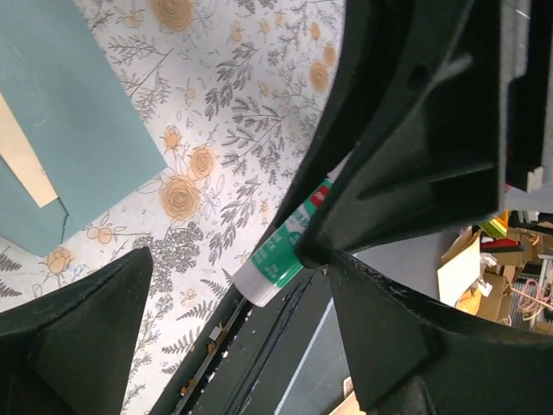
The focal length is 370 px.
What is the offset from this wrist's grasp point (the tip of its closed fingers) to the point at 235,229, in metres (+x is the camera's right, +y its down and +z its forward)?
(-0.028, 0.003, 0.241)

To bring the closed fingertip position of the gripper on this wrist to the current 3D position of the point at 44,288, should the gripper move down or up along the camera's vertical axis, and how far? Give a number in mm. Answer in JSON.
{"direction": "down", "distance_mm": 38}

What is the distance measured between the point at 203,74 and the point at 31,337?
1.075 ft

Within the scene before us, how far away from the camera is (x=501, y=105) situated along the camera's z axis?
0.12m

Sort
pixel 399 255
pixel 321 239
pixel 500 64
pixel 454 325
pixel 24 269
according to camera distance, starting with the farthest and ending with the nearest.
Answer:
pixel 399 255 > pixel 24 269 > pixel 321 239 > pixel 500 64 > pixel 454 325

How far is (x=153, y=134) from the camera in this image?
1.034 feet

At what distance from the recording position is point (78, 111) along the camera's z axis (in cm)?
26.6

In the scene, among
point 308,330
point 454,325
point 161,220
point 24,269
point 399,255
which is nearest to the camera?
point 454,325

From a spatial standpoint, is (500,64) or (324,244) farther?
(324,244)

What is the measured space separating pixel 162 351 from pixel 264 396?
15.9 cm

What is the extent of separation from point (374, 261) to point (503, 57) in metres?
0.51

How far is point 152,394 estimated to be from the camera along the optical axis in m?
0.32

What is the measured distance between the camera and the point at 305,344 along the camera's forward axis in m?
0.48

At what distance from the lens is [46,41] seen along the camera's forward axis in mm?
249

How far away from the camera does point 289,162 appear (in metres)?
0.45

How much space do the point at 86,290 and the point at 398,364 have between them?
80mm

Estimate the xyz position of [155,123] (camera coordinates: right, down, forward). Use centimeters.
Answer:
(-10.6, -7.4, 31.7)

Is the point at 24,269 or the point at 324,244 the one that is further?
the point at 24,269

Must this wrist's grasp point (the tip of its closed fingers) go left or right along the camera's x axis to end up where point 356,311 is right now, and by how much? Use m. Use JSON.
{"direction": "right", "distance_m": 0.040}

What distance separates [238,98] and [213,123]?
0.04 meters

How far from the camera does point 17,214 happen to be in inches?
9.38

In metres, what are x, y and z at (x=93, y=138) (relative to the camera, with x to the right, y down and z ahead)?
(-0.141, -0.053, 0.275)

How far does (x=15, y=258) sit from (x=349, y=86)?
0.792 ft

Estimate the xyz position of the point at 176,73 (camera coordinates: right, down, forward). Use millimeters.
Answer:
(-91, -121, 331)

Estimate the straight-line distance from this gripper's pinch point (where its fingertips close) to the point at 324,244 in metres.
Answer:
0.04

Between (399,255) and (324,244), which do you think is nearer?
(324,244)

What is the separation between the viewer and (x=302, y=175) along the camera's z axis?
0.17 metres
